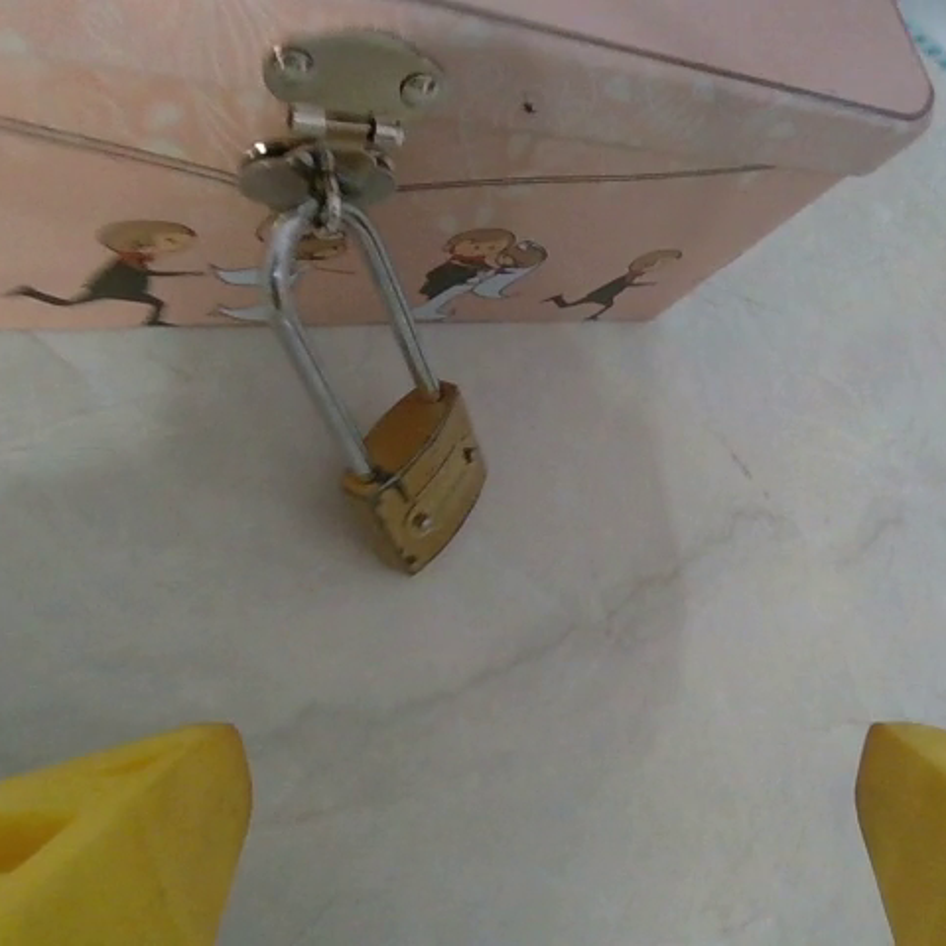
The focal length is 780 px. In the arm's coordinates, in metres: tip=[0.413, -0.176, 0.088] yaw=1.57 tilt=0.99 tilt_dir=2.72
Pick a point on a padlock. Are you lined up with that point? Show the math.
Padlock: at (422, 479)
Where the gripper would land if lowered vertically: (369, 783)
Offset right in the picture: about -0.003 m
Offset up in the picture: about 0.052 m
Picture right, in the arm's axes = (cos(yaw), sin(yaw)) = (cos(1.57), sin(1.57)) = (0.001, 1.000)
Picture up, in the arm's axes = (-sin(yaw), cos(yaw)) = (-1.000, 0.001)
Move = offset right * picture right + offset up * picture up = -0.003 * (0.001, 1.000) + 0.052 * (-1.000, 0.001) = (-0.052, -0.003) m
New position = tip + move = (0.413, -0.176) + (-0.052, -0.003) = (0.361, -0.179) m
Length of the move = sqrt((-0.052)^2 + (-0.003)^2) = 0.052 m
Lined up (within 0.02 m)? 0.052 >= 0.02, so no
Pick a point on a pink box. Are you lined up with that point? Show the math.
Pink box: at (578, 119)
Where the gripper would land if lowered vertically: (369, 783)
Offset right in the picture: about -0.004 m
Offset up in the picture: about 0.091 m
Picture right, in the arm's axes = (cos(yaw), sin(yaw)) = (cos(1.57), sin(1.57)) = (0.001, 1.000)
Picture up, in the arm's axes = (-sin(yaw), cos(yaw)) = (-1.000, 0.001)
Move = offset right * picture right + offset up * picture up = -0.004 * (0.001, 1.000) + 0.091 * (-1.000, 0.001) = (-0.091, -0.004) m
New position = tip + move = (0.413, -0.176) + (-0.091, -0.004) = (0.322, -0.180) m
Length of the move = sqrt((-0.091)^2 + (-0.004)^2) = 0.091 m
Lined up (within 0.02 m)? 0.091 >= 0.02, so no
